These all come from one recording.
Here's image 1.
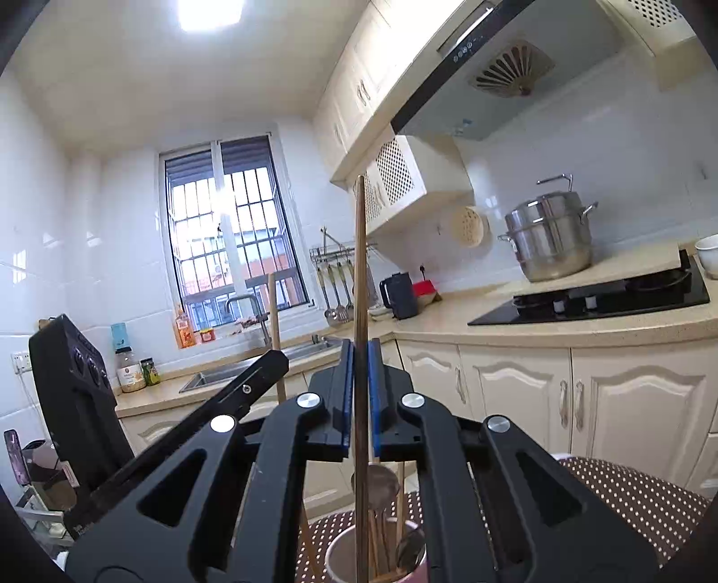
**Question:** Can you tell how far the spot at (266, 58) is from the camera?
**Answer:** Roughly 1.11 m from the viewpoint.

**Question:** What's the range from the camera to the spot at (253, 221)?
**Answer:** Around 1.68 m.

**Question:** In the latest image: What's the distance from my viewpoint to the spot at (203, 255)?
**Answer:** I'd say 1.54 m.

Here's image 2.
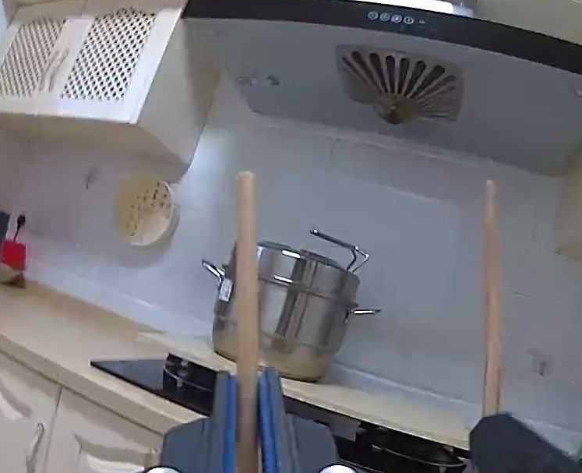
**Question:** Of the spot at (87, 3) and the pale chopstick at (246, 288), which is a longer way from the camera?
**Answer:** The spot at (87, 3) is further away.

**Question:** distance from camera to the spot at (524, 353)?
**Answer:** I'd estimate 1.07 m.

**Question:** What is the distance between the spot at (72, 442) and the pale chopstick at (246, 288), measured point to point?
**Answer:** approx 0.75 m

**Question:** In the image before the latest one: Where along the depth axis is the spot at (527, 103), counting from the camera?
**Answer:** Close to 0.81 m.

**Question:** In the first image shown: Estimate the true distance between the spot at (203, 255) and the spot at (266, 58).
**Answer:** About 1.25 m, straight-line.

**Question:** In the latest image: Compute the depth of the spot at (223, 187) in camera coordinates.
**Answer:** That's 1.37 m.

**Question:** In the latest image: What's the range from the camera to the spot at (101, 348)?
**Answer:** It's roughly 0.96 m from the lens.

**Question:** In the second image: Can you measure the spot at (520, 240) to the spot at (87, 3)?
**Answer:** Looks like 1.42 m.

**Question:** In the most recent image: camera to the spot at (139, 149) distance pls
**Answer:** Around 1.35 m.

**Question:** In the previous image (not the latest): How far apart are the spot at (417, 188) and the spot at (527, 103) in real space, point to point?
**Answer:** I'd say 0.64 m.

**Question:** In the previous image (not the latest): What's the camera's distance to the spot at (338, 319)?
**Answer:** It's roughly 1.66 m from the lens.

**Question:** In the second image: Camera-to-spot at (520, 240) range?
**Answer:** The spot at (520, 240) sits about 1.13 m away.

